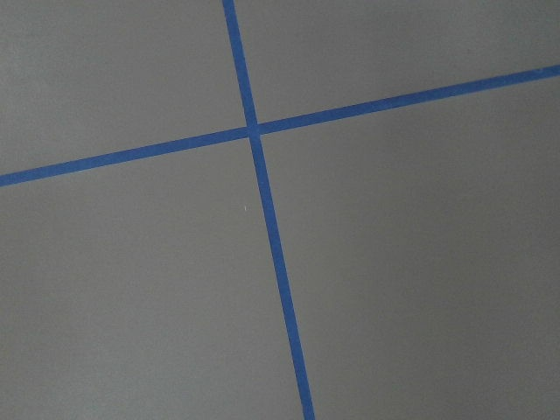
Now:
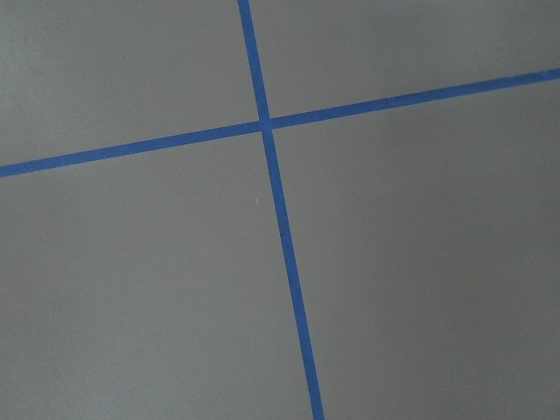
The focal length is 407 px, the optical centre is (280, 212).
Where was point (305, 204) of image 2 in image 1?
[295, 210]
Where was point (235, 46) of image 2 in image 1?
[221, 50]
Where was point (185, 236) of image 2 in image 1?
[175, 245]
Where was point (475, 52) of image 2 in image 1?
[469, 50]
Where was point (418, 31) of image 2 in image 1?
[409, 30]
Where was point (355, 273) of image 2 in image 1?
[346, 279]
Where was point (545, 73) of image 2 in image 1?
[542, 71]
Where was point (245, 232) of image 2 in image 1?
[234, 239]
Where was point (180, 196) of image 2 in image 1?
[169, 204]
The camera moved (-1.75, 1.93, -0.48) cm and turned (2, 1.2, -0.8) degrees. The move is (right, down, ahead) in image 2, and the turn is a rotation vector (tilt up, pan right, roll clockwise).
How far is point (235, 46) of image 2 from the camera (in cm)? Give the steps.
In image 1: (221, 50)
Lens distortion: small
Corrected for the turn = (221, 50) rotated by (-2, -1.2, 0.8) degrees = (215, 65)
Parallax in x = 215 − 235 = -20 px
Pixels from centre = 215 − 280 = -65 px
Depth = (focal length × move right − pixels from centre × move ahead) ÷ parallax = (407 × (-1.75) − (-65) × (-0.48)) ÷ (-20) = (-712.25 − 31.2) ÷ (-20) = -743.45 ÷ (-20) = 37.2 cm
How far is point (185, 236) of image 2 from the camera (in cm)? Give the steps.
In image 1: (175, 245)
Lens distortion: small
Corrected for the turn = (175, 245) rotated by (-2, -1.2, 0.8) degrees = (165, 258)
Parallax in y = 258 − 236 = 22 px
Pixels from centre = 258 − 212 = 46 px
Depth = (focal length × move down − pixels from centre × move ahead) ÷ parallax = (407 × 1.93 − 46 × (-0.48)) ÷ 22 = (785.51 − (-22.08)) ÷ 22 = 807.59 ÷ 22 = 36.7 cm
